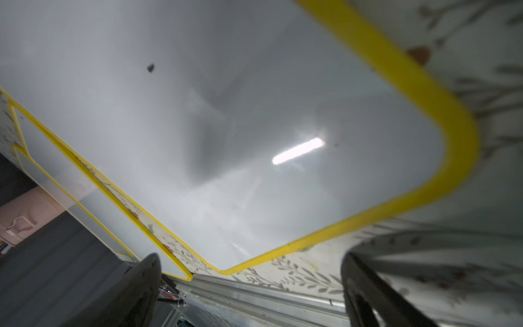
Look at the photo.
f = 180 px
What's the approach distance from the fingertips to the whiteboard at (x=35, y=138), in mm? 165 mm
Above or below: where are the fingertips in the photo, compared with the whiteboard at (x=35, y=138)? below
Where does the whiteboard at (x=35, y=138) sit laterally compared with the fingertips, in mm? left 292 mm
